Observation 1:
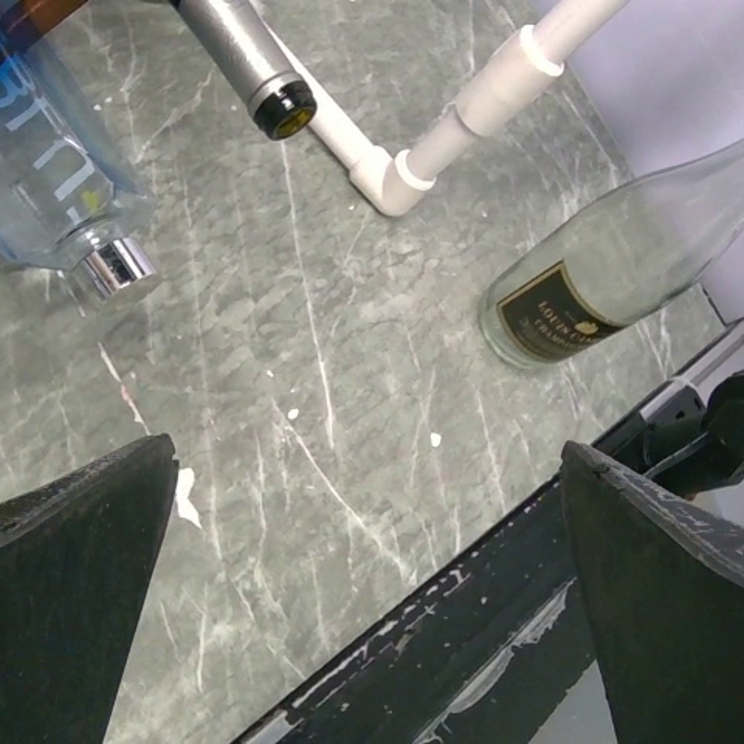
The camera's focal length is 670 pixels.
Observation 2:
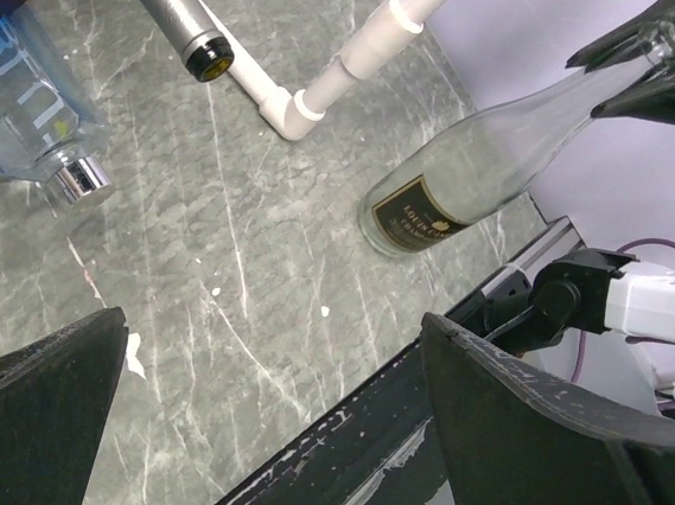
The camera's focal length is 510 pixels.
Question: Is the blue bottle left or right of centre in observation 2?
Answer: Left

